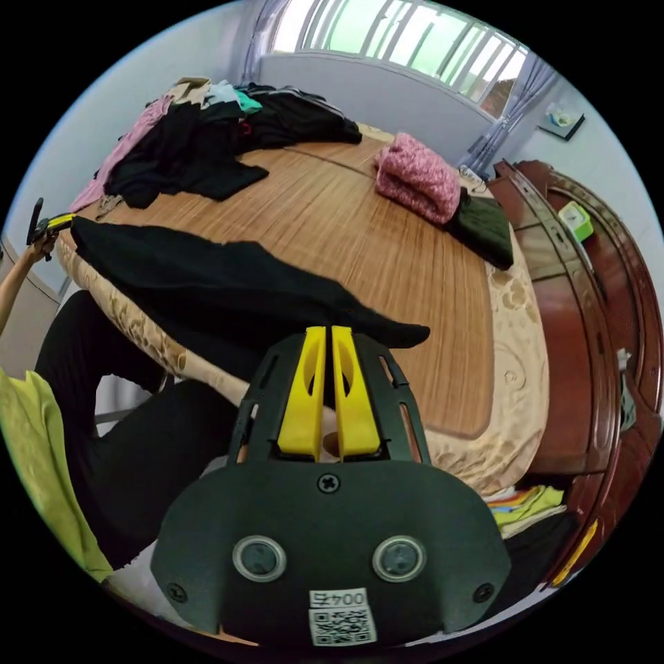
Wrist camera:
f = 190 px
[request] I'd like the distance from the camera to the spot at (503,321).
[reply] About 0.496 m.
[request] Where along the depth axis is the spot at (312,245), counting from the camera?
[reply] About 0.430 m.
[request] From this vantage point, how far off is the spot at (450,400)?
[reply] About 0.372 m.
[request] How much distance separates the camera from the spot at (392,199)?
[reply] About 0.587 m.
[request] Check if the spot at (334,223) is closer to camera than the spot at (362,484). (yes/no)
[reply] No.
[request] depth of the spot at (274,229)
[reply] About 0.426 m.
[request] Please estimate how far the spot at (274,229) lies from the spot at (334,223).
[reply] About 0.161 m.
